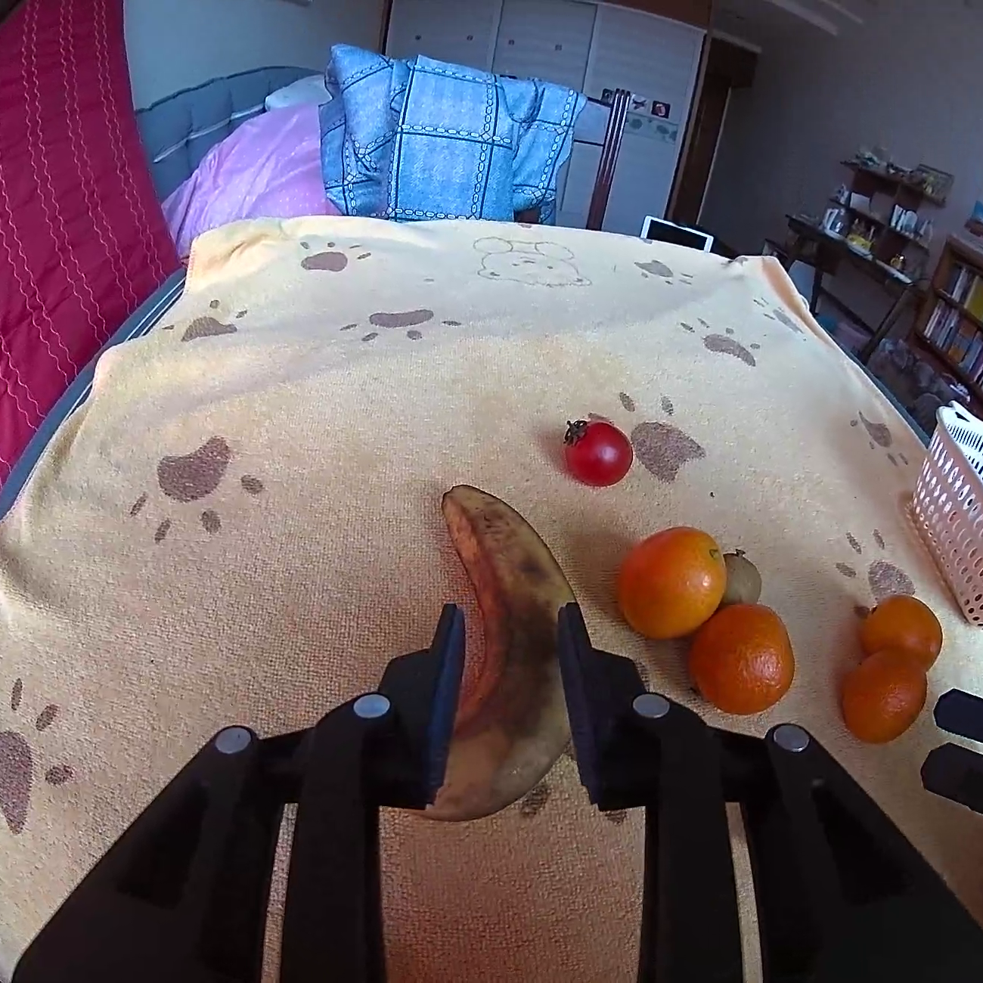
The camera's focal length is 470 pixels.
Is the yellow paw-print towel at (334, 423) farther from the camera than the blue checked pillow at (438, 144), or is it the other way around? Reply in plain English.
In terms of distance to the camera, between the yellow paw-print towel at (334, 423) and the blue checked pillow at (438, 144) the larger belongs to the blue checked pillow.
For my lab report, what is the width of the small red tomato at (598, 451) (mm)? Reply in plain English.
The true width of the small red tomato at (598, 451) is 31 mm.
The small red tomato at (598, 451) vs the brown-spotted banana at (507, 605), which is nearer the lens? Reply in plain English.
Of the small red tomato at (598, 451) and the brown-spotted banana at (507, 605), nearest the camera position is the brown-spotted banana.
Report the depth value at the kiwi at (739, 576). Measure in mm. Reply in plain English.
The camera sees the kiwi at (739, 576) at a depth of 157 mm.
